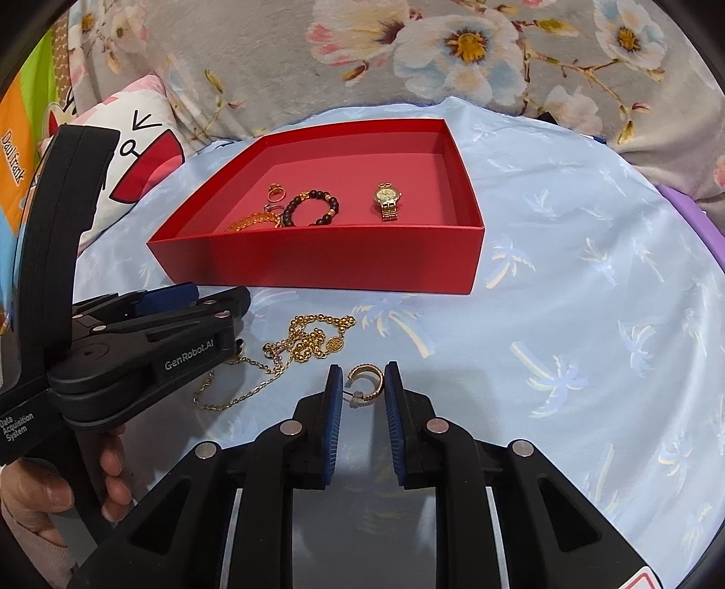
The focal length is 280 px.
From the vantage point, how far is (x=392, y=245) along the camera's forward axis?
14.5cm

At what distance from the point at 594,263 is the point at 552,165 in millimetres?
173

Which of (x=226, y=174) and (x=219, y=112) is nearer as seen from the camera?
(x=226, y=174)

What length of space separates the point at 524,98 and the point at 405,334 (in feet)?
1.61

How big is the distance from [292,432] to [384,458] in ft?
0.19

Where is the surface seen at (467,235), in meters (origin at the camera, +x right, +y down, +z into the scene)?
(0.052, -0.035, 0.132)

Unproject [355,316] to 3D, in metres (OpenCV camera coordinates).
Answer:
(-0.005, 0.007, 0.165)

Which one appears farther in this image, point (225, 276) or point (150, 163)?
point (150, 163)

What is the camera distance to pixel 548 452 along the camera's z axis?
0.318 feet

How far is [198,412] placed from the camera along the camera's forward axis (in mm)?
131

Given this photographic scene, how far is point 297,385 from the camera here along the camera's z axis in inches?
5.48

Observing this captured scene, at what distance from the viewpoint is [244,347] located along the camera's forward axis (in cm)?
15.8

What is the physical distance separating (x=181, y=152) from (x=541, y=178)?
0.64 m

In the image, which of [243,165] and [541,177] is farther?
[243,165]

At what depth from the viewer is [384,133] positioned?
0.30 m

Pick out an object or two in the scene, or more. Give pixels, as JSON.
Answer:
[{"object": "purple strip", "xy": [688, 212]}, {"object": "gold chain necklace", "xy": [308, 347]}]

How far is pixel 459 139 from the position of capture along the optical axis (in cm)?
31.1

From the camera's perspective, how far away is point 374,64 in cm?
34.6
